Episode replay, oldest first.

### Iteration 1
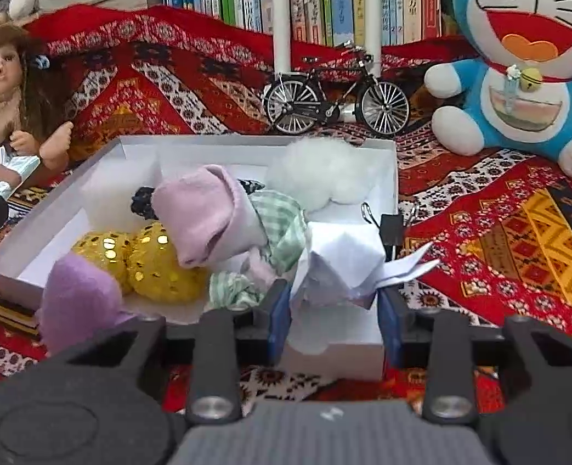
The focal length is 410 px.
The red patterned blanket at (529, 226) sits twenty-nine centimetres from the camera.
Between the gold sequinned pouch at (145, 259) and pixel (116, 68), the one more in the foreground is the gold sequinned pouch at (145, 259).
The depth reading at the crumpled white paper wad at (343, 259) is fourteen centimetres.

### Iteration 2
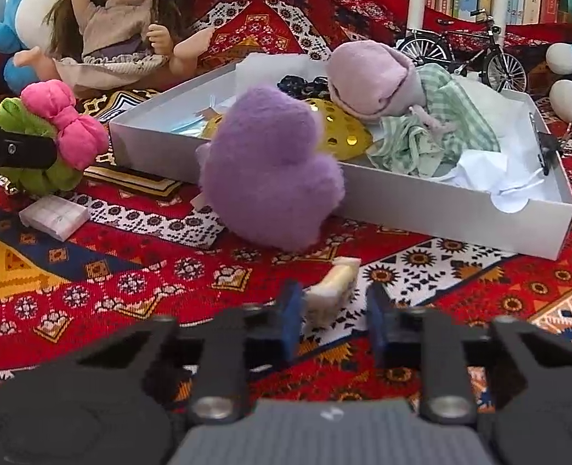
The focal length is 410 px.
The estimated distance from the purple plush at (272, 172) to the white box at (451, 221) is nine centimetres.
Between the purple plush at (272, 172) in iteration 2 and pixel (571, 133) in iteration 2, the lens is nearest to the purple plush at (272, 172) in iteration 2.
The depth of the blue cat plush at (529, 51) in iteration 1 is thirty centimetres.
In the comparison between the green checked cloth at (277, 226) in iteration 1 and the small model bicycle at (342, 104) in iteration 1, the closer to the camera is the green checked cloth.
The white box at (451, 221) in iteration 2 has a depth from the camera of twenty centimetres.
